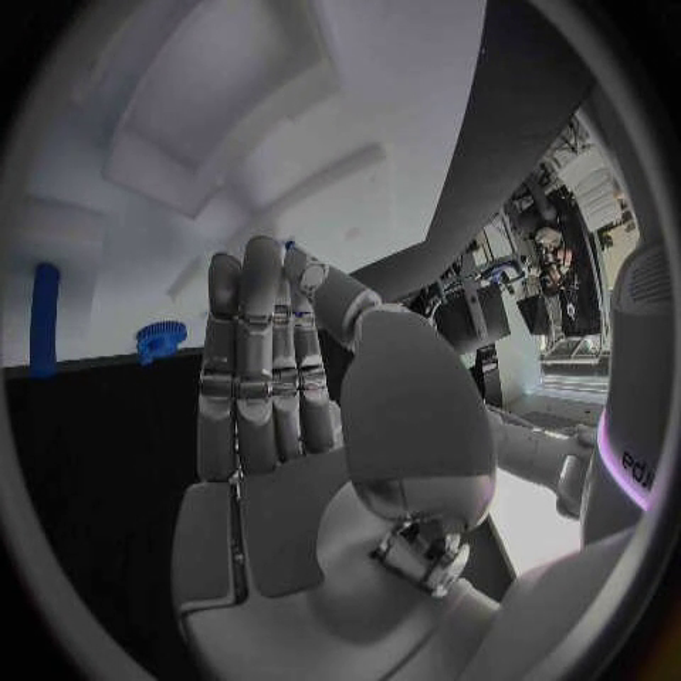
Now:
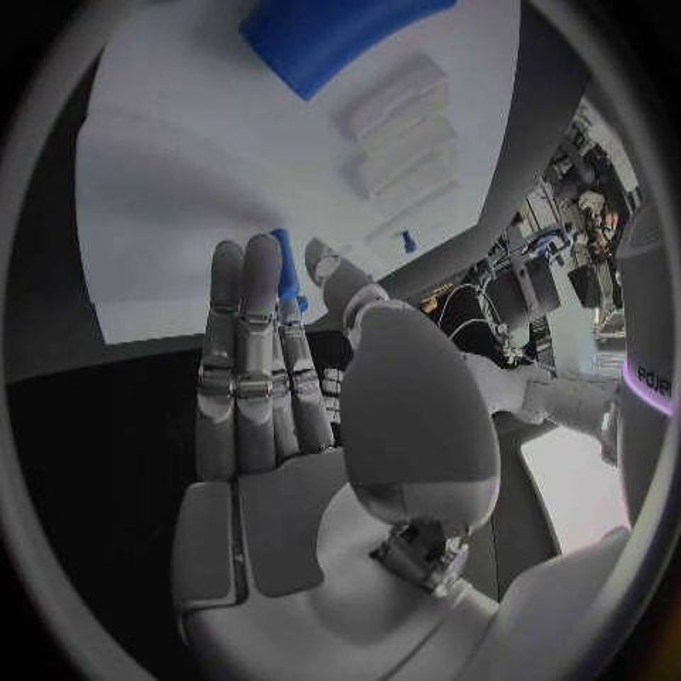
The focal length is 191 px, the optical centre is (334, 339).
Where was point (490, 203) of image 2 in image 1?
[447, 212]
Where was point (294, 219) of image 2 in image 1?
[66, 237]
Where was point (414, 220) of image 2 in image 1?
[310, 218]
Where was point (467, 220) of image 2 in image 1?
[413, 236]
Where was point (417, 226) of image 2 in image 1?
[321, 229]
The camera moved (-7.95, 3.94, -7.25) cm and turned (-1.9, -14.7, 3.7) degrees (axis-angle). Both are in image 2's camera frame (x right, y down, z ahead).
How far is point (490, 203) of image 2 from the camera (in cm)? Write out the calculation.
In image 1: (447, 212)
Lens distortion: too large to triangulate
Estimated depth ≈ 20.2 cm
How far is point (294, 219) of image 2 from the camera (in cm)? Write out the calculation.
In image 1: (66, 237)
Lens distortion: too large to triangulate
Estimated depth ≈ 12.4 cm
